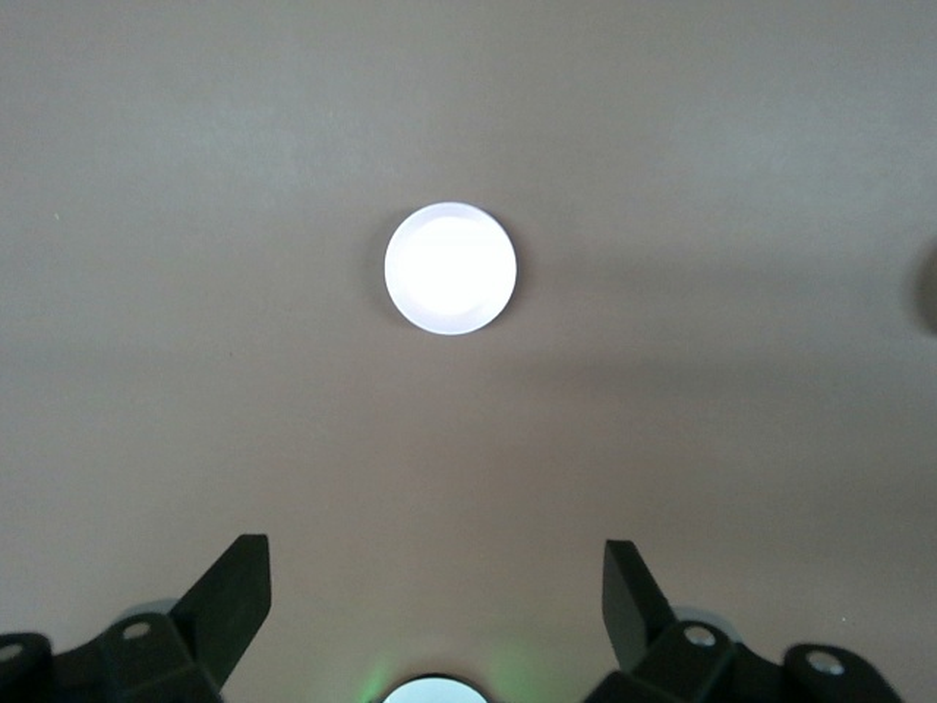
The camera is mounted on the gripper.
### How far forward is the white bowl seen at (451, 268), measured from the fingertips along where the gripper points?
Estimated 404 millimeters.

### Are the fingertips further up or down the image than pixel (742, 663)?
In the image, the fingertips appear further up.

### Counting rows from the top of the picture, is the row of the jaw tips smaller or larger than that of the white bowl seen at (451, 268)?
The row number is larger for the jaw tips.

